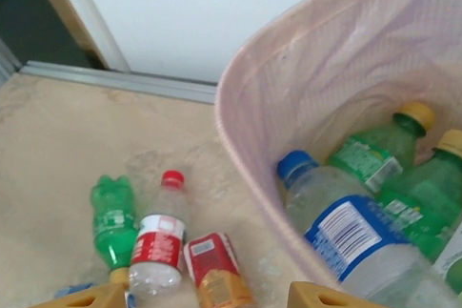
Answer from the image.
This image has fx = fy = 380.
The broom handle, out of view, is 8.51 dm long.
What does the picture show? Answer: Plastic bottles and a can on a beige floor beside a pale pink bin with more bottles in it.
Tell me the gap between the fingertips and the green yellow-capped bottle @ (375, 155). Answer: Roughly 256 mm
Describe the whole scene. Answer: A pale pink bin on the right holds several plastic bottles, including green ones with yellow caps and a clear one with a blue cap and label. On the beige floor to its left are a green bottle, a clear bottle with a red cap and a red and orange can. Parts of a yellow gripper show along the bottom edge.
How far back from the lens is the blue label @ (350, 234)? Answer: Roughly 229 mm
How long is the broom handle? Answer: 8.51 dm
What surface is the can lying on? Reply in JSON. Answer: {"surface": "beige floor"}
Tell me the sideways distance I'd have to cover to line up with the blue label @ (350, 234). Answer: 87 mm right
